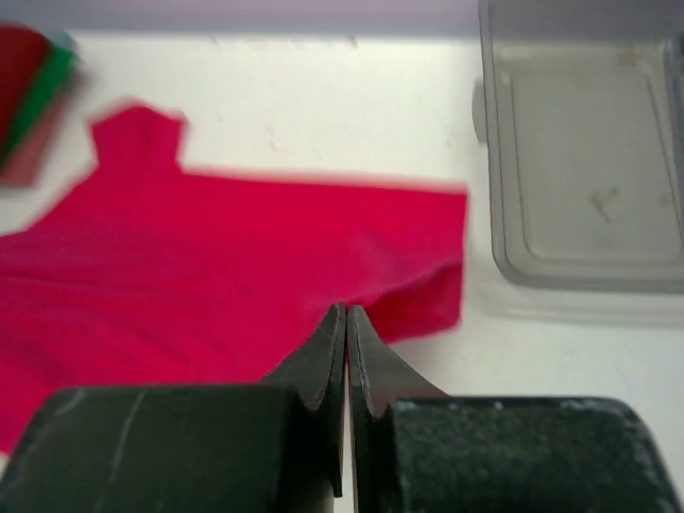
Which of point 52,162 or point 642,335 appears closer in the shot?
point 642,335

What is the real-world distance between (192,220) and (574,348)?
498mm

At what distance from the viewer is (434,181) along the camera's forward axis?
553mm

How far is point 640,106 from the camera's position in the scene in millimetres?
557

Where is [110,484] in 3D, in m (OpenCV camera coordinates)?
(-0.017, 0.016, 0.030)

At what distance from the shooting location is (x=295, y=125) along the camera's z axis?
609 millimetres

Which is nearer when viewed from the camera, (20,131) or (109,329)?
(109,329)

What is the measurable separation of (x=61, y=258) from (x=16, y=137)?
0.685 feet

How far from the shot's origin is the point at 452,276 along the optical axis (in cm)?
48.1

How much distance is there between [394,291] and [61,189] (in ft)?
1.704

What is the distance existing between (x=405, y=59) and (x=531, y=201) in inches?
11.36

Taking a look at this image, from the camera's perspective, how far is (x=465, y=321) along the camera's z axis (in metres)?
0.487

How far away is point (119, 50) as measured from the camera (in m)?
0.704

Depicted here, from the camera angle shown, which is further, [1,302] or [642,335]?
[1,302]

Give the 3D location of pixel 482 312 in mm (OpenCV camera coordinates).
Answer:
(153, 57, 488)

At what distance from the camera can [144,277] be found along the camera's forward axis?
531 millimetres

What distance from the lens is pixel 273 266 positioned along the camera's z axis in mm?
524

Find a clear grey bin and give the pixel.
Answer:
[583,159]
